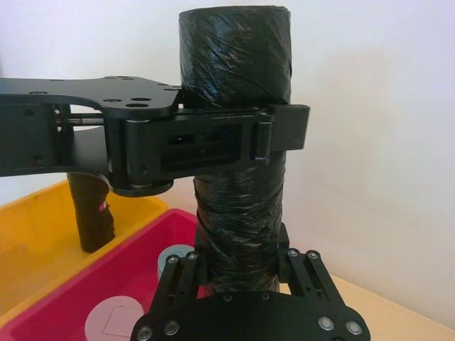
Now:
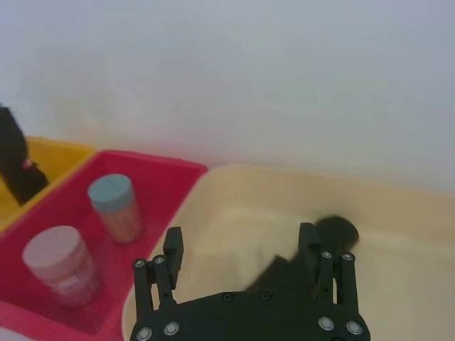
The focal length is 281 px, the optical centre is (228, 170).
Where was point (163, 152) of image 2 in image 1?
hidden
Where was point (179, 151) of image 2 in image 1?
hidden
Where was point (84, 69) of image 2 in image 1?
hidden
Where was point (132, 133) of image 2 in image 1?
hidden
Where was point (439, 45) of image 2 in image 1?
out of view
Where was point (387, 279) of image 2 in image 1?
out of view
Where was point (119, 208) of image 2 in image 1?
hidden
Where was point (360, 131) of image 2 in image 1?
out of view
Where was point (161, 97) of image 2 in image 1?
hidden
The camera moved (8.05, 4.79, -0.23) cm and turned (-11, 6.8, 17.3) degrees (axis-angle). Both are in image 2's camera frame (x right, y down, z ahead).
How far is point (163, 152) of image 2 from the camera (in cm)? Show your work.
Same point in image 1: hidden, so can't triangulate
Depth ≈ 44.6 cm
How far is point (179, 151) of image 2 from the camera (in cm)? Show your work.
Same point in image 1: hidden, so can't triangulate
Depth ≈ 43.7 cm
